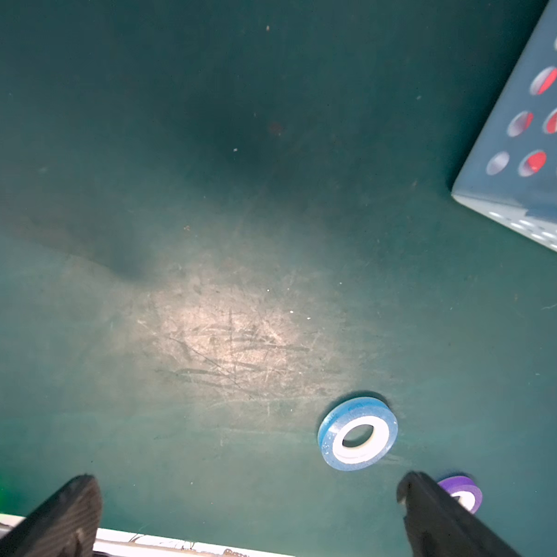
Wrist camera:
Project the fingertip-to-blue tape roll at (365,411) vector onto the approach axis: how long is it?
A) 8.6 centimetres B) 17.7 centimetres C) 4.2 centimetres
A)

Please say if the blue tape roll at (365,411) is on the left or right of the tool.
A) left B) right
B)

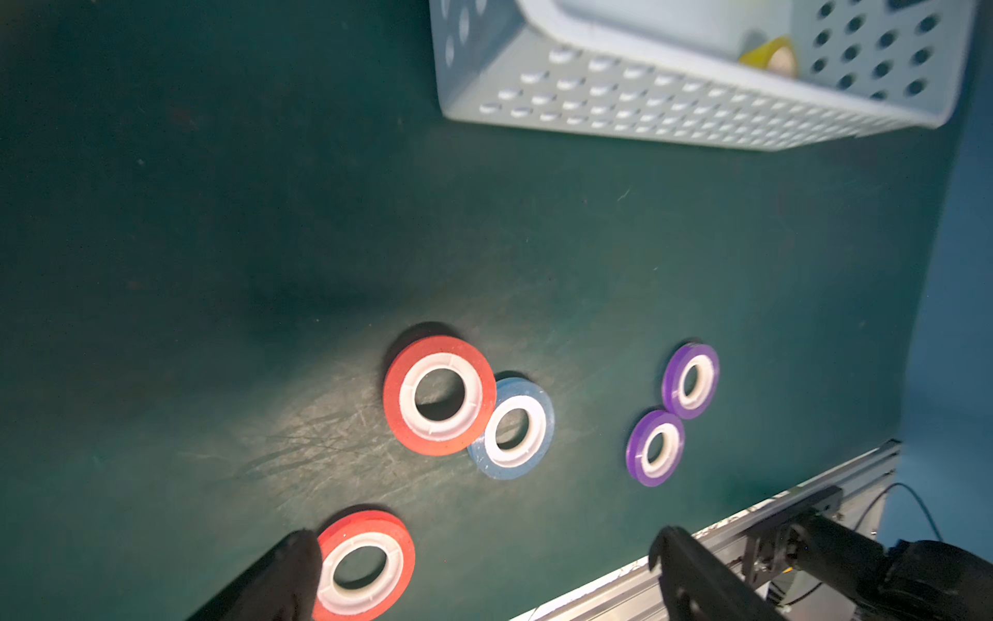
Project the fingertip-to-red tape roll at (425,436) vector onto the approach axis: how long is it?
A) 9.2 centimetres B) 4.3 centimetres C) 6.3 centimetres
C)

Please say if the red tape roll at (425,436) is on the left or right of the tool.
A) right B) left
B)

